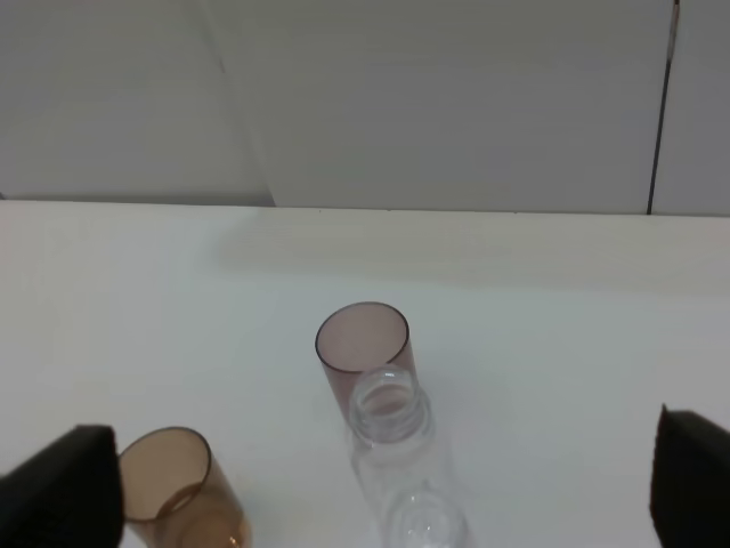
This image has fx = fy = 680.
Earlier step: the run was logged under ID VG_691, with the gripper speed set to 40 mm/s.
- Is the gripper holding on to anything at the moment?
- No, the gripper isn't holding anything.
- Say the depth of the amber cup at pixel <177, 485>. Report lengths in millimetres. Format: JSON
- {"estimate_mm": 465}
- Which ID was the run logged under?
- VG_691
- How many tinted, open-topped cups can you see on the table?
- There are two tinted cups.
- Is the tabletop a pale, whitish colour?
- Yes, the tabletop is whitish.
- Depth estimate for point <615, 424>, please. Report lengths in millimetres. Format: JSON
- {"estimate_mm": 511}
